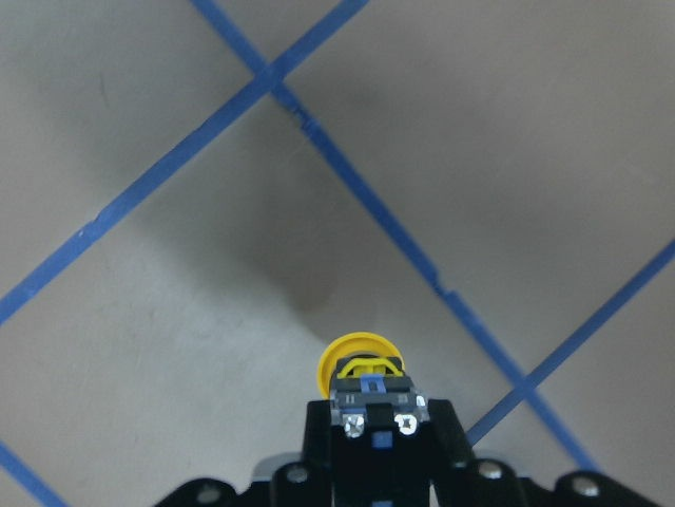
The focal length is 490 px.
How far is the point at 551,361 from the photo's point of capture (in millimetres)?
305

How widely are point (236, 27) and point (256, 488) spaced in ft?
0.765

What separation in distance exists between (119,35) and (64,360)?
0.176 m

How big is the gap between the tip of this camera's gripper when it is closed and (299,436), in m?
0.140

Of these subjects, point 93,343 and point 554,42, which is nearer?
point 93,343

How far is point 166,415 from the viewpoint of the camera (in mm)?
275

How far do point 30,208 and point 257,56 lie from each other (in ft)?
0.476

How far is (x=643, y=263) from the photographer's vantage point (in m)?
0.307

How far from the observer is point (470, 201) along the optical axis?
28.9cm

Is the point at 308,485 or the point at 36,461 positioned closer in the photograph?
the point at 308,485

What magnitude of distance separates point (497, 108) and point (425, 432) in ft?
0.688

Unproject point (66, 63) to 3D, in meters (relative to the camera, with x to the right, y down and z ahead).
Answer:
(-0.142, -0.099, 0.253)

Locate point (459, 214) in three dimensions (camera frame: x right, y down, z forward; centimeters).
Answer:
(7.0, -2.4, 28.8)

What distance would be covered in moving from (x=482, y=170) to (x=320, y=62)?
0.112m

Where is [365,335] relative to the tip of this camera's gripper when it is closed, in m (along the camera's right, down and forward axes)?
(-0.002, -0.023, 0.053)

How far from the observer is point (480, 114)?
0.285 m

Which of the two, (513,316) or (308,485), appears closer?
(308,485)

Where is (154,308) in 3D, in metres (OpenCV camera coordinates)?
(-0.102, 0.029, 0.269)

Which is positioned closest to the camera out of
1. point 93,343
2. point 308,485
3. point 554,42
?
point 308,485

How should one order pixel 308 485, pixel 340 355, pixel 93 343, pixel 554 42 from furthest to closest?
pixel 554 42 → pixel 93 343 → pixel 340 355 → pixel 308 485

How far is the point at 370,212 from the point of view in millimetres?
281

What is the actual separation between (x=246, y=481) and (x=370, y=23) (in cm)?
26.9

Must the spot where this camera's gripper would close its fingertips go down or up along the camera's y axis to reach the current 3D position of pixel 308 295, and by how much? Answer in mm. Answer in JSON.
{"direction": "up", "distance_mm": 35}

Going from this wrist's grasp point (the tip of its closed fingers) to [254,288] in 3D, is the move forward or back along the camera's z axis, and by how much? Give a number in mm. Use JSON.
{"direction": "forward", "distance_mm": 116}

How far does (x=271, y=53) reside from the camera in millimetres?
266

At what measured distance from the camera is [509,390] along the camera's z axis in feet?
0.992

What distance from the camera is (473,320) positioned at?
0.295m
